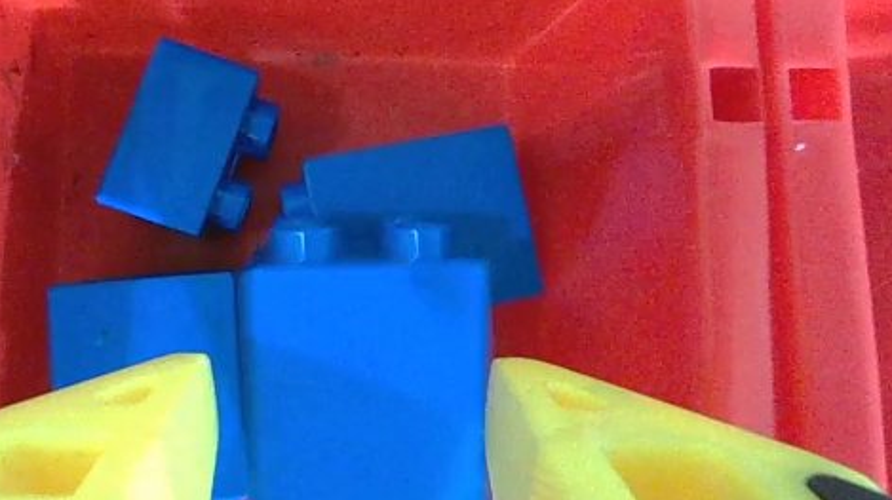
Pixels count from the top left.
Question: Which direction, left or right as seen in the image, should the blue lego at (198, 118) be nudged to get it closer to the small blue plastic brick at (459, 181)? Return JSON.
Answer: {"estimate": "right"}

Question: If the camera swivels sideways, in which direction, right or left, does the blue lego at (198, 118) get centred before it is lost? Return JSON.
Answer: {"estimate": "left"}

